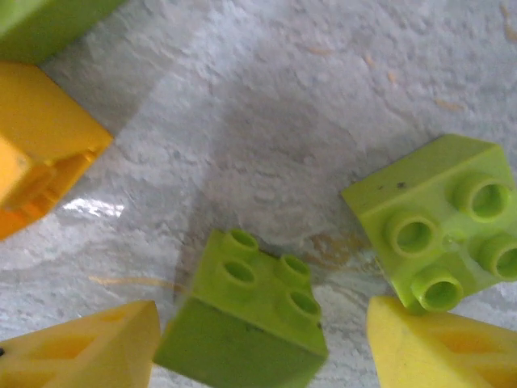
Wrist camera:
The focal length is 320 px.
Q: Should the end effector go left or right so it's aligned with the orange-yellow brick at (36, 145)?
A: left
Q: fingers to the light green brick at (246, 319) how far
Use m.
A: 0.034m
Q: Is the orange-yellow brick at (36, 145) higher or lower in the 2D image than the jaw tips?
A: higher
